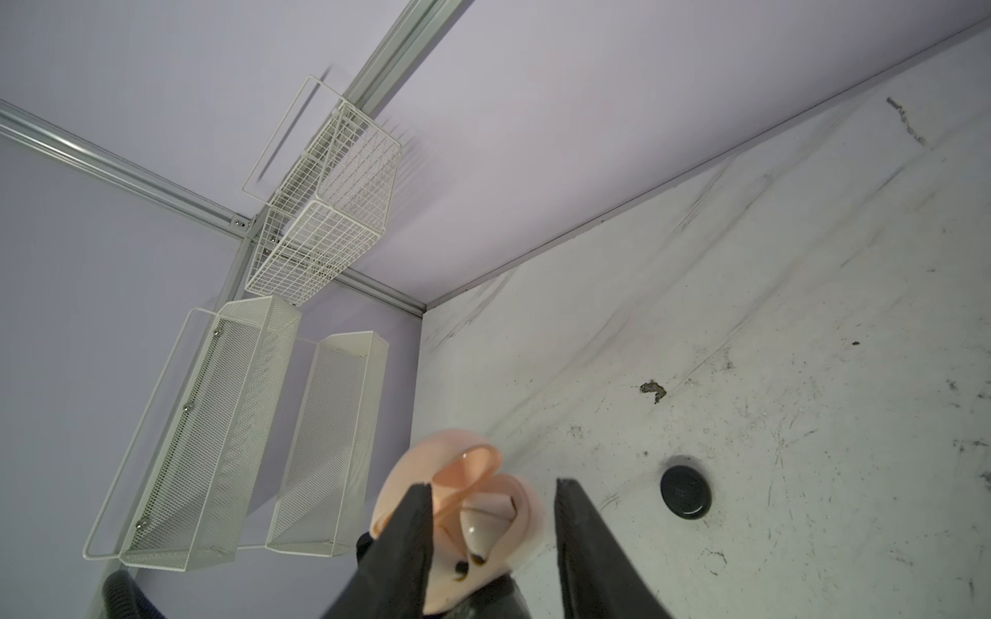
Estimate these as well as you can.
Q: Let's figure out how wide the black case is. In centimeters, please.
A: approximately 4.9cm
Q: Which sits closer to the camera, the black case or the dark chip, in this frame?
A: the black case
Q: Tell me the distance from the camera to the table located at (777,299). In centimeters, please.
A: approximately 38.8cm
